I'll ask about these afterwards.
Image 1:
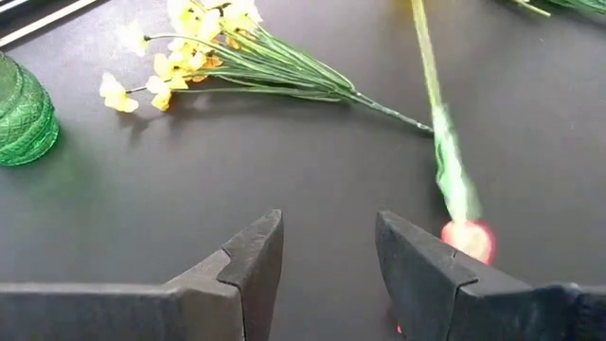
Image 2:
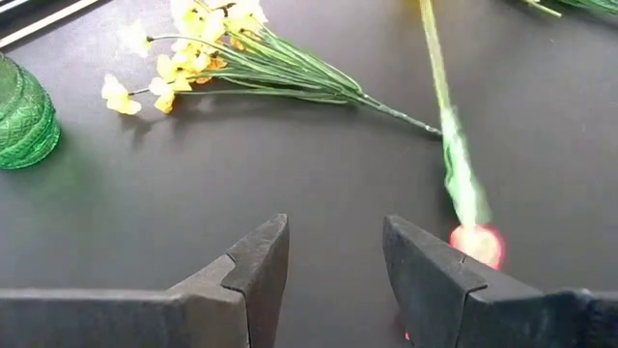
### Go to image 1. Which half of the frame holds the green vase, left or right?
Left

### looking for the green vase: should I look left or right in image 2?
Left

